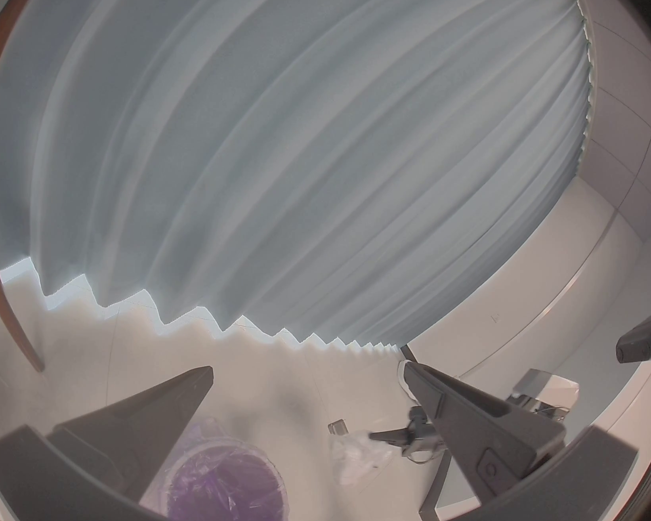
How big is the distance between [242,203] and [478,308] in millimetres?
2243

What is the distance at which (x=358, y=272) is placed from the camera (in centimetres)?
82.3

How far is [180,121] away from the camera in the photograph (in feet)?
0.792

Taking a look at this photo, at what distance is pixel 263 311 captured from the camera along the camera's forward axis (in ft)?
2.555

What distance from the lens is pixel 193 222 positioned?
42.1 cm

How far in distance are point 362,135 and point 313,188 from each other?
0.591 feet

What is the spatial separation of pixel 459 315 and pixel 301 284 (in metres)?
1.876

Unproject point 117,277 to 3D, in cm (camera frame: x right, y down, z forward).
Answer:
(-50.4, 3.9, 35.1)

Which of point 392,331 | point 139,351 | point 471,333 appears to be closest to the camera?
point 139,351

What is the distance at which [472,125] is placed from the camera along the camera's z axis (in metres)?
0.484

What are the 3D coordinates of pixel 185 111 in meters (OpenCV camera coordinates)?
(-0.212, -0.238, 0.233)

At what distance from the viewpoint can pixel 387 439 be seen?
12.22 inches

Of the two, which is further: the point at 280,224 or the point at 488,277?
the point at 488,277

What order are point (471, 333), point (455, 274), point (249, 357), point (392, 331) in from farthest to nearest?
point (471, 333) > point (392, 331) > point (455, 274) > point (249, 357)

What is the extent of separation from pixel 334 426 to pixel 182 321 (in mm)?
758

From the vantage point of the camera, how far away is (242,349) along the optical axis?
706 mm

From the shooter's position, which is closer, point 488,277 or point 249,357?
point 249,357

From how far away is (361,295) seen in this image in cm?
85.0

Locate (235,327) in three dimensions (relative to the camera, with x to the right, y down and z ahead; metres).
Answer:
(-0.361, 0.270, 0.758)

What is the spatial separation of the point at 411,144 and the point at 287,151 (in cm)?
30.4

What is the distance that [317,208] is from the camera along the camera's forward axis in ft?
1.710

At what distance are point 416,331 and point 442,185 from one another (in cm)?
157.1

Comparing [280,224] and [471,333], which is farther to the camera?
[471,333]
